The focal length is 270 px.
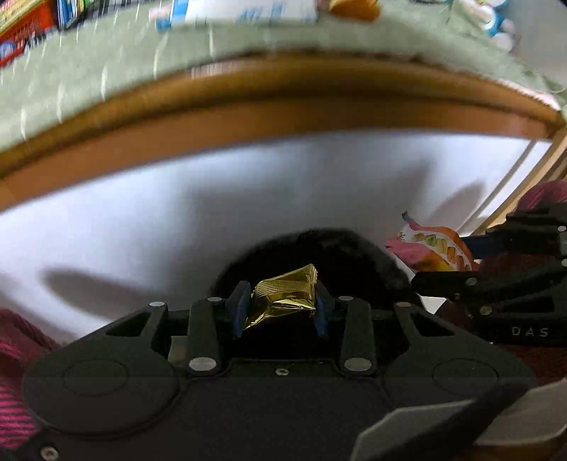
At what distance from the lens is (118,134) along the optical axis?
14.1 centimetres

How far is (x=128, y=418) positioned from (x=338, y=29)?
0.193 metres

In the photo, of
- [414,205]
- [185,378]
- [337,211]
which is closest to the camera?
[185,378]

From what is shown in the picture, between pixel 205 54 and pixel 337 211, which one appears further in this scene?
pixel 337 211

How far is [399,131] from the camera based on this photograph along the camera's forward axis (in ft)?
0.765

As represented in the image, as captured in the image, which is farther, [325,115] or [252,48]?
[325,115]

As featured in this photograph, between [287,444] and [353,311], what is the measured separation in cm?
6.1

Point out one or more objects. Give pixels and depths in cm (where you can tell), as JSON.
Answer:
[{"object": "crumpled gold foil wrapper", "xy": [288, 295]}, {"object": "white panel", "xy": [213, 199], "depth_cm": 25.0}, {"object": "green checked blanket", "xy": [106, 64], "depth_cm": 10.3}]

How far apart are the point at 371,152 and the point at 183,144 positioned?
0.592 ft

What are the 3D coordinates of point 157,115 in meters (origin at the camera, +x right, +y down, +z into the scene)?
(-0.075, -0.066, 0.139)

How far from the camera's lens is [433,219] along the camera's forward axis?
0.418 m

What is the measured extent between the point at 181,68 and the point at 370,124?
14.5 centimetres

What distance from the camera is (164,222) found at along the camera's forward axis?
0.257m

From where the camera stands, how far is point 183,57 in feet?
0.342

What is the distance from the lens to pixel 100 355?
5.2cm

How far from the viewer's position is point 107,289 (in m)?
0.337

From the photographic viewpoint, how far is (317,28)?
0.407 feet

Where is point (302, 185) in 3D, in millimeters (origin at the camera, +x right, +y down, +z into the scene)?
(21, -38, 268)
